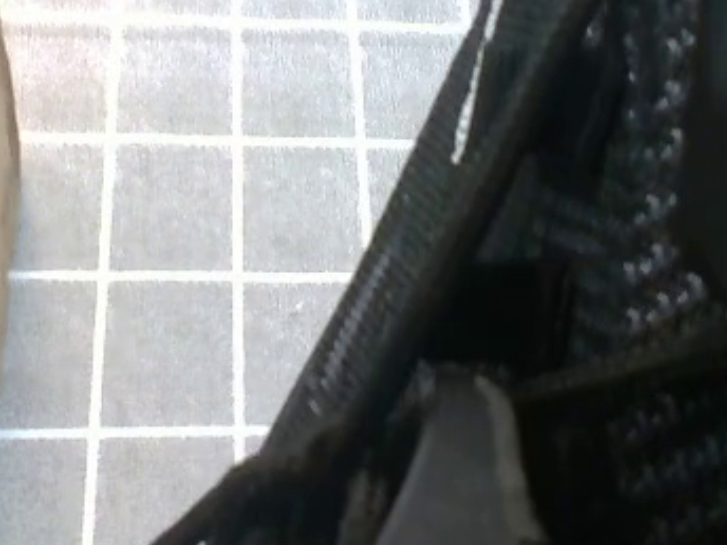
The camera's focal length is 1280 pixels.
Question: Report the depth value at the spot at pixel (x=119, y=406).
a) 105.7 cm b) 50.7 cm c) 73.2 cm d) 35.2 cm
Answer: d

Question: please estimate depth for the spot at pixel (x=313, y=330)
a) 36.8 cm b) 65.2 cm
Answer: a

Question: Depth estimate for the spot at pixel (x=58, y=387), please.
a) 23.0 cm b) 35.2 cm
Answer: b

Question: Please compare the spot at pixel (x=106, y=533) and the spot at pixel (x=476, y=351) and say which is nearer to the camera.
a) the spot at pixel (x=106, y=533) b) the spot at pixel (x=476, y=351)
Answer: b

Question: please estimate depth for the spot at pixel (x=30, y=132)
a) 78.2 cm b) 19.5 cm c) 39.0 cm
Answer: c

